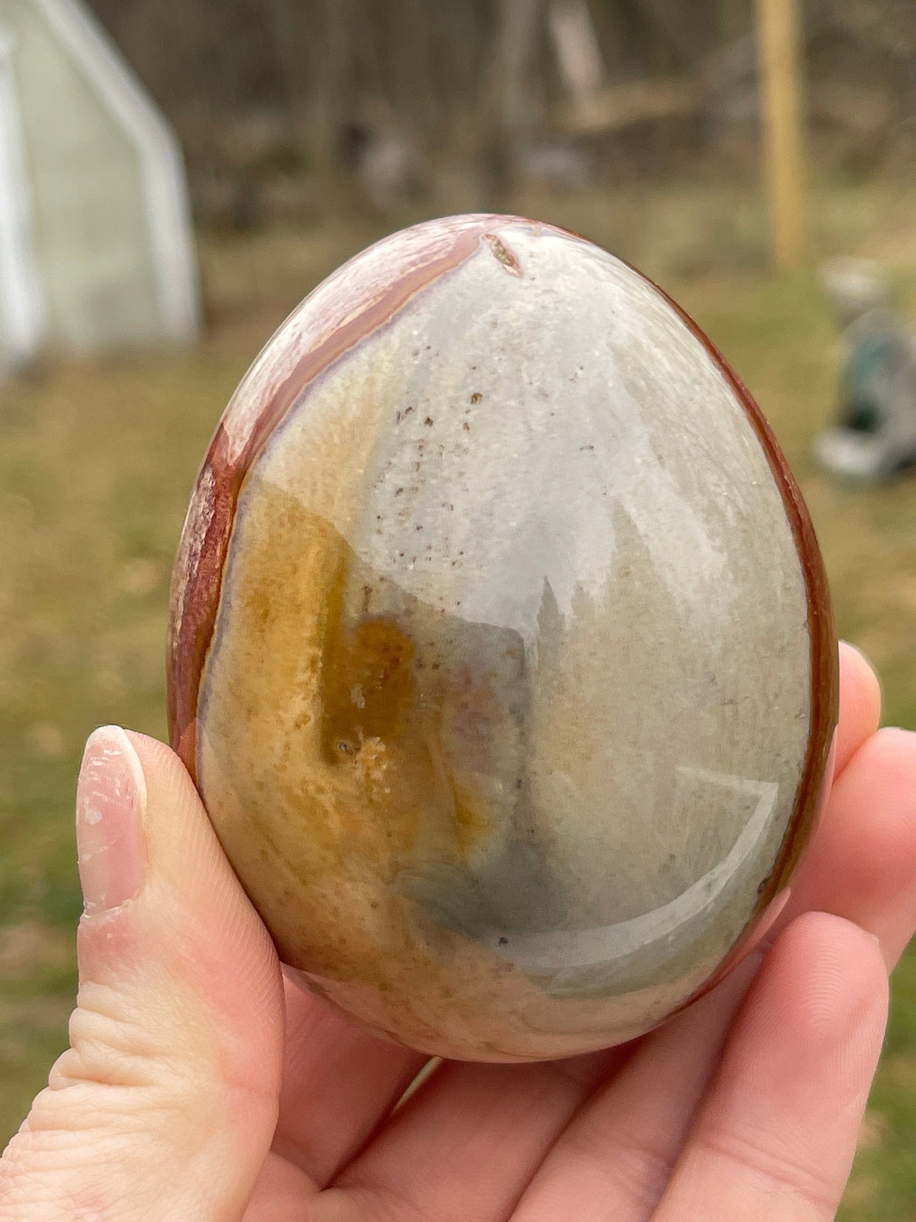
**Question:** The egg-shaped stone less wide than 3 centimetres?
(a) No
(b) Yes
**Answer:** a

